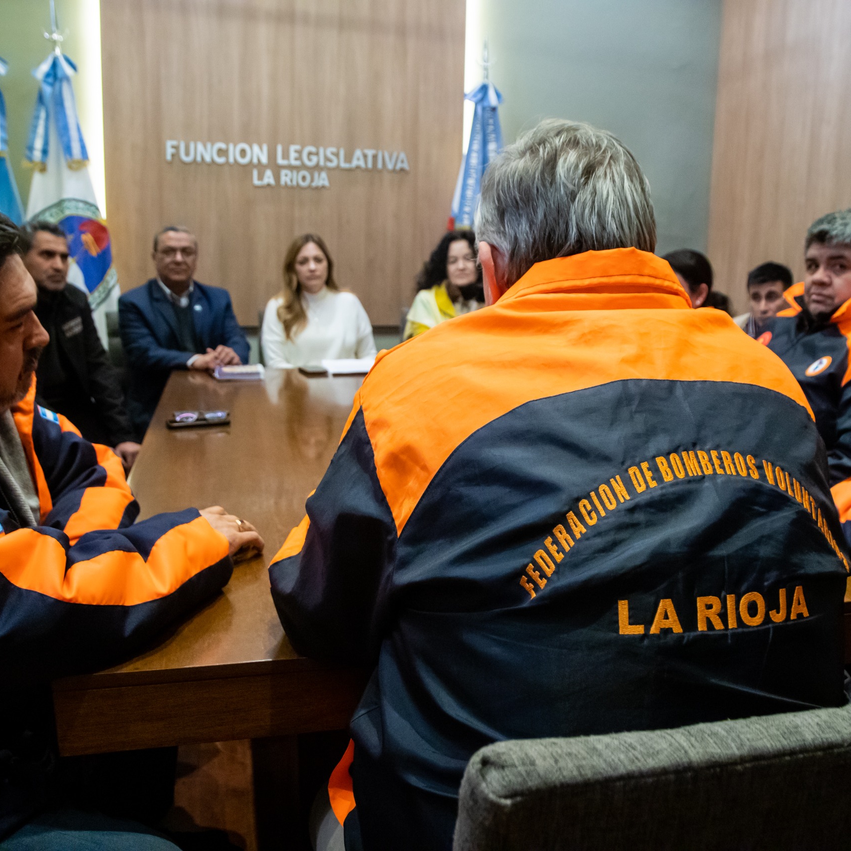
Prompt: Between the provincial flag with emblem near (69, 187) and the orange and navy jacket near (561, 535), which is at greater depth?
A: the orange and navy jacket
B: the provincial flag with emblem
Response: B: the provincial flag with emblem

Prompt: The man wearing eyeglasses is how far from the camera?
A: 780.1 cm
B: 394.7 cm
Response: B: 394.7 cm

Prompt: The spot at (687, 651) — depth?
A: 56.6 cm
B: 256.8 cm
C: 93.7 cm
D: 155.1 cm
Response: C: 93.7 cm

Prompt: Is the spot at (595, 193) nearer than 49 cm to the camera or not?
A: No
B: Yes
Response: A: No

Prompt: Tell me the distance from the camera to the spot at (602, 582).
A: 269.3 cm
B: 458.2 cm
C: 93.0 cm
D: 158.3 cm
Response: C: 93.0 cm

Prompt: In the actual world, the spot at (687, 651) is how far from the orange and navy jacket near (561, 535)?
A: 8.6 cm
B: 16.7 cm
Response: B: 16.7 cm

